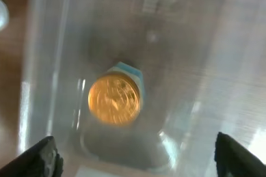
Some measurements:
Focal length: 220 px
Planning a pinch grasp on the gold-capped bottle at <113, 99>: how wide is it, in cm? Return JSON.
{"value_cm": 4.0}
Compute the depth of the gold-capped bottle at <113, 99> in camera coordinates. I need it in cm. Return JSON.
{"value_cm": 16.6}
